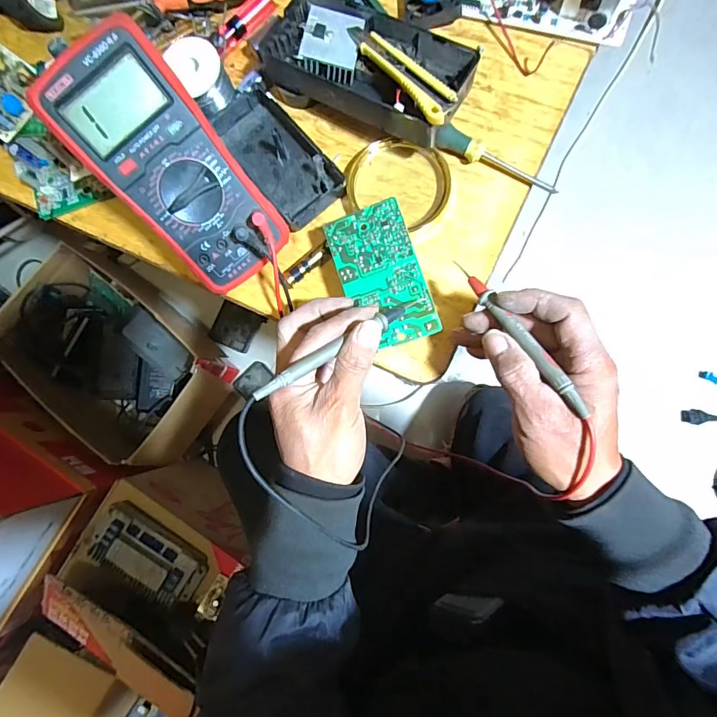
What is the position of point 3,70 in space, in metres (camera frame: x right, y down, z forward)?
(-0.322, -0.260, 0.393)

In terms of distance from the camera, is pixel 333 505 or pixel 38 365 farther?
pixel 38 365

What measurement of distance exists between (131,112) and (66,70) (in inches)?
1.59

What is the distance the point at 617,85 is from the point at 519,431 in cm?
96.6

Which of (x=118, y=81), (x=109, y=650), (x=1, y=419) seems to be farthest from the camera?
(x=1, y=419)

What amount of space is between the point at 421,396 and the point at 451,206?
0.557 m

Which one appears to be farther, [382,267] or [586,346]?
[382,267]

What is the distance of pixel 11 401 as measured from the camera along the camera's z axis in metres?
0.755

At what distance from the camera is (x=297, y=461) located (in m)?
0.286

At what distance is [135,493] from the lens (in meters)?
0.641

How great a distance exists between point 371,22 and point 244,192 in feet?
0.604

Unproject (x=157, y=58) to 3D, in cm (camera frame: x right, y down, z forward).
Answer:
(-13.7, -20.3, 29.6)

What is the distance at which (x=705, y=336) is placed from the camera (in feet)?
2.794

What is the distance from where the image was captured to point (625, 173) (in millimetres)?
915

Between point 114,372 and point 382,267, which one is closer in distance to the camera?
point 382,267

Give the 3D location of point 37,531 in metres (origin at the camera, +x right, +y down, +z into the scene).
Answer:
(-0.463, 0.249, 0.603)

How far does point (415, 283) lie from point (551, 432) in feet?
0.487

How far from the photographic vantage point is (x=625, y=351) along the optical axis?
0.897 m

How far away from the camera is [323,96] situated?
37.0 cm

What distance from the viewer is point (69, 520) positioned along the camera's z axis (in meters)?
0.654

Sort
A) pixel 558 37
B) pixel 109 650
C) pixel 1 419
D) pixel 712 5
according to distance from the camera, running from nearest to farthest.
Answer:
pixel 558 37, pixel 109 650, pixel 1 419, pixel 712 5

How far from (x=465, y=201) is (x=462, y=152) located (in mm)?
40

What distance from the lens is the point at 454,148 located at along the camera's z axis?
376 millimetres
